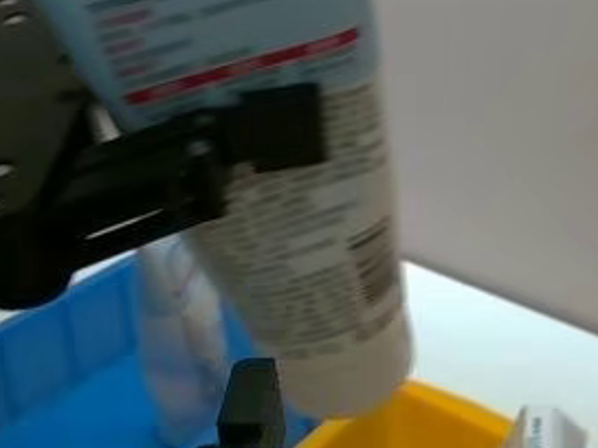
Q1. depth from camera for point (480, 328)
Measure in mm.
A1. 633mm

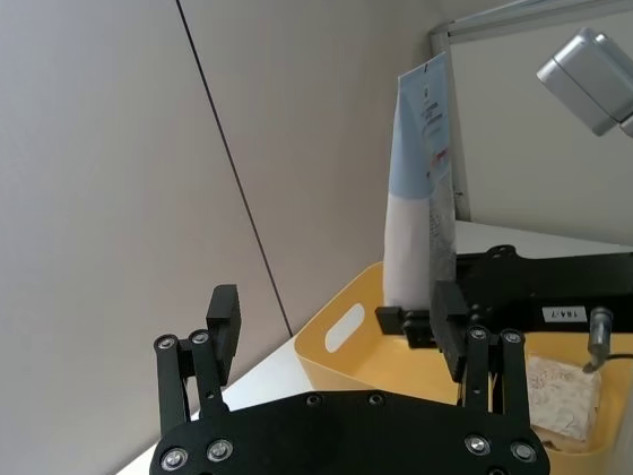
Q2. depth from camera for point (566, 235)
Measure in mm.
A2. 783mm

